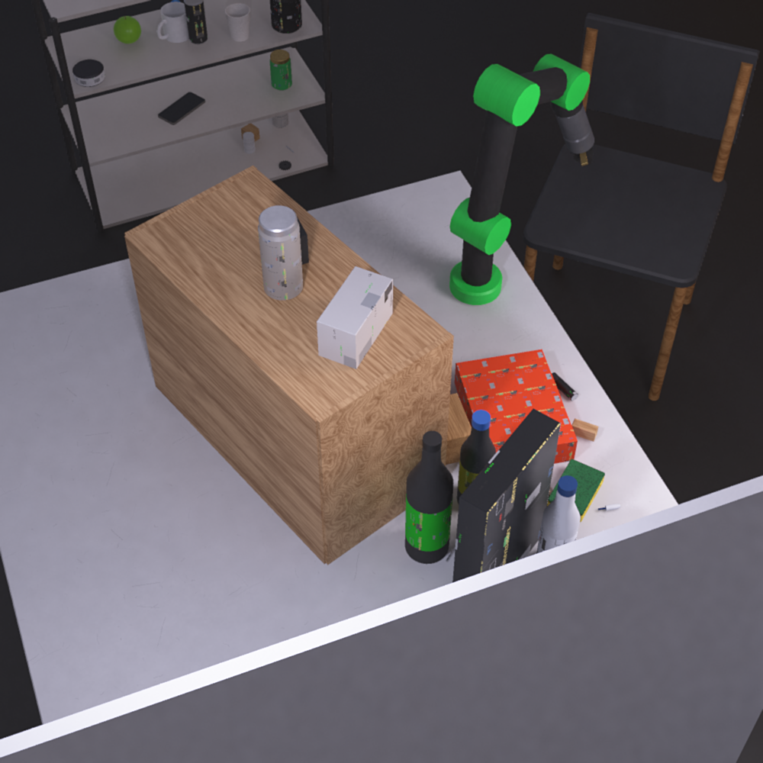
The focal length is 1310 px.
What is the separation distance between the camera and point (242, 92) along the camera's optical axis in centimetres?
393.7

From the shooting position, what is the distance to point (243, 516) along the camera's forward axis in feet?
7.476

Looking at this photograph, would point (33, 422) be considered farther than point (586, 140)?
No

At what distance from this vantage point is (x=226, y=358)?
81.91 inches

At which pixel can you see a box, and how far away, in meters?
(355, 317), 1.944 meters

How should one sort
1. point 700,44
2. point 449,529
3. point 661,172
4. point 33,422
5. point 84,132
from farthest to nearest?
point 84,132, point 661,172, point 700,44, point 33,422, point 449,529

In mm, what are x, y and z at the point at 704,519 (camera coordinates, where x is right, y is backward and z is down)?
(399, -1613, 170)

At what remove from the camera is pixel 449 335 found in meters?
2.026

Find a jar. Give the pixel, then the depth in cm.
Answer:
(280, 252), 198.6 cm

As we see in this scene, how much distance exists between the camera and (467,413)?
2.398 metres

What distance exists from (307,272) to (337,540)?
451 millimetres

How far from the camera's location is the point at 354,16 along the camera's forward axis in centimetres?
462.0

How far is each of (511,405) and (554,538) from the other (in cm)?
33.0

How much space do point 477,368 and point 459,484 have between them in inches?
10.47

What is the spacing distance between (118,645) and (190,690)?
71.4cm

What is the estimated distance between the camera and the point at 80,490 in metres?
2.314

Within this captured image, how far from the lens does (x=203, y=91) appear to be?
3941mm

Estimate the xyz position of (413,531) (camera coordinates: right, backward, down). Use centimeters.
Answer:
(5.4, -215.7, 24.7)

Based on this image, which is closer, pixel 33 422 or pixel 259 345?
pixel 259 345
